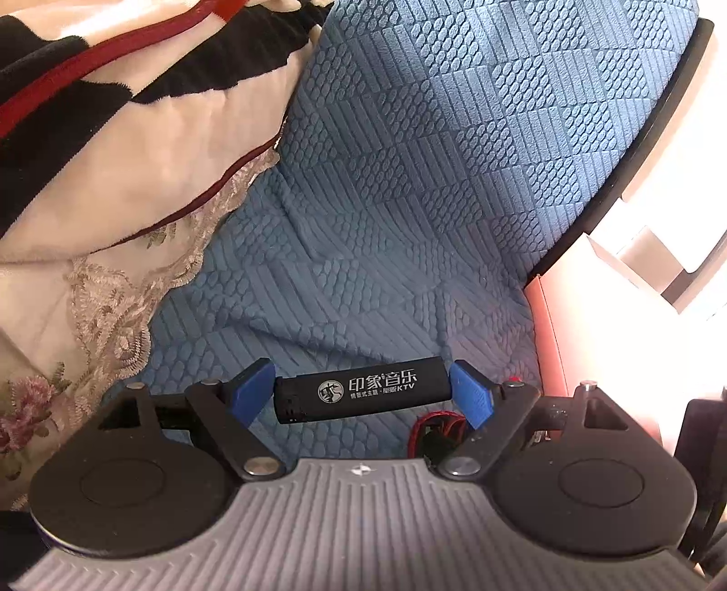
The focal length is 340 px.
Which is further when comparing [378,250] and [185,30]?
[378,250]

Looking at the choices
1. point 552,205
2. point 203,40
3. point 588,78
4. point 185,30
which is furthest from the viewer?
point 552,205

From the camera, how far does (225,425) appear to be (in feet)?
0.242

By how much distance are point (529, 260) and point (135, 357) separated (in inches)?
17.31

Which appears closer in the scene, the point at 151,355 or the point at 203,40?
the point at 203,40

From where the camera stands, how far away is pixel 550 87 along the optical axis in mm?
268

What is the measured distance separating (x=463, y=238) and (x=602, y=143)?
0.214 meters

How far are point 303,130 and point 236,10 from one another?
163 millimetres

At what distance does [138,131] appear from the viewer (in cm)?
11.6

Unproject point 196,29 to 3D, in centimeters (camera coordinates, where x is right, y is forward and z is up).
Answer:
(-9.3, 13.4, 14.3)

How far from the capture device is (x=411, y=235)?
395 millimetres

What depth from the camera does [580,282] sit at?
333 mm

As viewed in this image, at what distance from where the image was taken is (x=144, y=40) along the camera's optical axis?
0.102 m

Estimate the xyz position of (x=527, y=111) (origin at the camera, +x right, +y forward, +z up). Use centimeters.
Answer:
(17.3, 29.2, 18.1)

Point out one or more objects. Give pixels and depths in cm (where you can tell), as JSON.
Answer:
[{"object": "black lighter", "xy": [364, 390], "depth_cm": 12.9}, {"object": "lace-edged floral cloth", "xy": [109, 318]}]

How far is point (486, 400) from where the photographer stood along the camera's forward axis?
10.2 centimetres

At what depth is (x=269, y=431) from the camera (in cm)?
20.5

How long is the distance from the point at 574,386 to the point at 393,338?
0.664 ft
